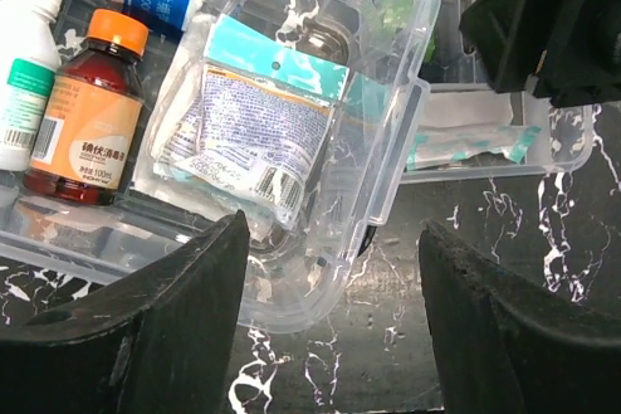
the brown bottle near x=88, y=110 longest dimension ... 0.098 m
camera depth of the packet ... 0.257 m
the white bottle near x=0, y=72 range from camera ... 0.232 m
